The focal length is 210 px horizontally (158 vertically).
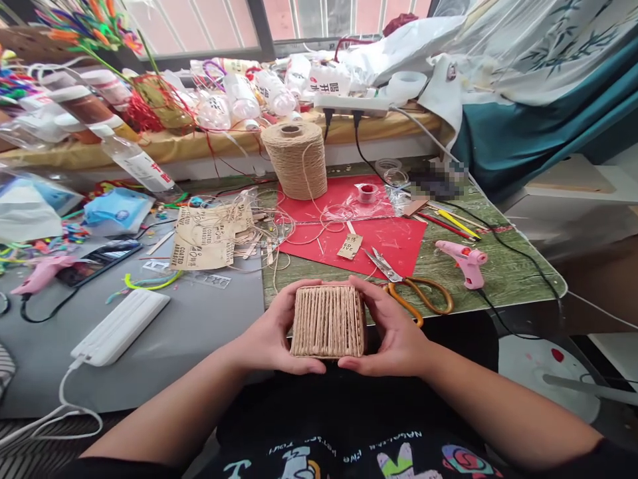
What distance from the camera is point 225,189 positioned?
62.6cm

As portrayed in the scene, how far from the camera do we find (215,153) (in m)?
0.544

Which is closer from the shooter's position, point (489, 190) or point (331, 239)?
point (331, 239)

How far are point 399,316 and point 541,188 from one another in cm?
74.5

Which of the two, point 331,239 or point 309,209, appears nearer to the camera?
point 331,239

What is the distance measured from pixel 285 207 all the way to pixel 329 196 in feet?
0.411

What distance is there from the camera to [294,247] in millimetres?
478

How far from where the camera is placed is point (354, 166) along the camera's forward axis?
2.113ft

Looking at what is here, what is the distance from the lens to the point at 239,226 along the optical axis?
50.8 centimetres

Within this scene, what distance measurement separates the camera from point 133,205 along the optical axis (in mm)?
546

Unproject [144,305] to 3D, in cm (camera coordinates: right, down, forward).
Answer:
(-31.2, 15.9, 39.8)

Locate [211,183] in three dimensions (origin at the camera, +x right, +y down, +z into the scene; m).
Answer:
(-0.310, -0.216, 0.644)

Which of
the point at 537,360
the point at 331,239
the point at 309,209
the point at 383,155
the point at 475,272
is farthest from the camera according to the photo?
the point at 537,360

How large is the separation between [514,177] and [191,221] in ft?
2.937

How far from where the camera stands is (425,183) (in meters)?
0.541

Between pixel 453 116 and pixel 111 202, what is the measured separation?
832 mm

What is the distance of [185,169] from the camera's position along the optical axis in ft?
2.208

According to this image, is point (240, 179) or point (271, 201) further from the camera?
point (240, 179)

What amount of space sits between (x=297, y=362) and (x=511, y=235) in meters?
0.547

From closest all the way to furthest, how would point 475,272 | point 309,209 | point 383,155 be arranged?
point 475,272 → point 309,209 → point 383,155

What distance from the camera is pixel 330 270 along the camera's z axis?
43.8 cm

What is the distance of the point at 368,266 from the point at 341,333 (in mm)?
231

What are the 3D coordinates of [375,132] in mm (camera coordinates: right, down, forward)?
(136, -339, 506)
